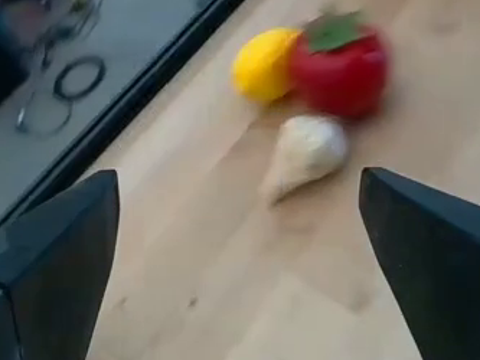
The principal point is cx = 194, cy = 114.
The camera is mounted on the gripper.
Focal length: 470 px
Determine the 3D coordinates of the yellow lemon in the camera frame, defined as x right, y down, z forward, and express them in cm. (4.7, -3.5, 34.3)
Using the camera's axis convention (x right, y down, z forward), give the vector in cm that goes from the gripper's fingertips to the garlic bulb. (6.0, 0.5, 17.3)
